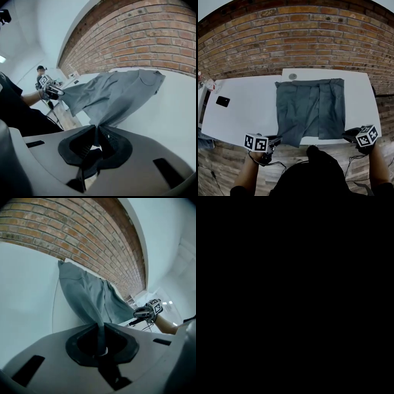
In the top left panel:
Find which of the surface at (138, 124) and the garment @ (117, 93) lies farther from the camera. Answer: the garment @ (117, 93)
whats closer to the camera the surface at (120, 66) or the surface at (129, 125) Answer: the surface at (129, 125)
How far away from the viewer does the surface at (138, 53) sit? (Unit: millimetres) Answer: 351 millimeters
